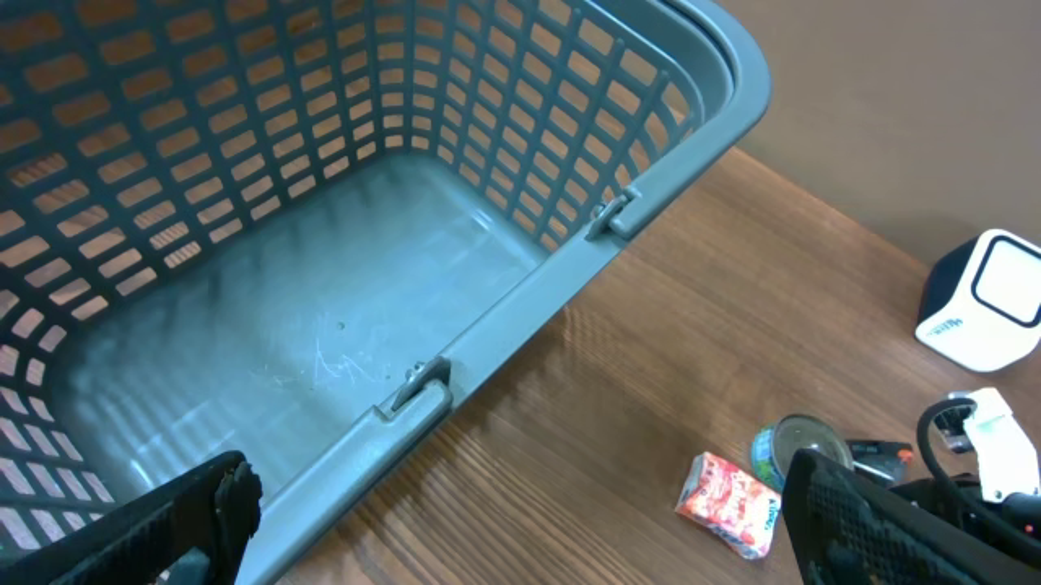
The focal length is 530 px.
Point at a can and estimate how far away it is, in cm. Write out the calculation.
Location: (801, 431)
Opposite edges: (751, 464), (838, 436)
Apparent size = √((838 - 751)² + (464 - 436)²) = 91 px
Physical size ≈ 7.6 cm
Distance from the camera = focal length · physical size / apparent size = 530 · 7.6 / 91 = 44.3 cm
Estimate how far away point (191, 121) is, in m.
0.34
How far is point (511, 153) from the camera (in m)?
0.44
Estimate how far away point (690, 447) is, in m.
0.46
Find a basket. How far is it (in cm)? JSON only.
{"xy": [331, 184], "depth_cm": 47.4}
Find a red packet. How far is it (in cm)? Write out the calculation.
Location: (727, 502)
Opposite edges: (714, 531), (751, 476)
Apparent size = √((751 - 714)² + (531 - 476)²) = 66 px
Physical size ≈ 5.4 cm
Distance from the camera = focal length · physical size / apparent size = 530 · 5.4 / 66 = 43.4 cm
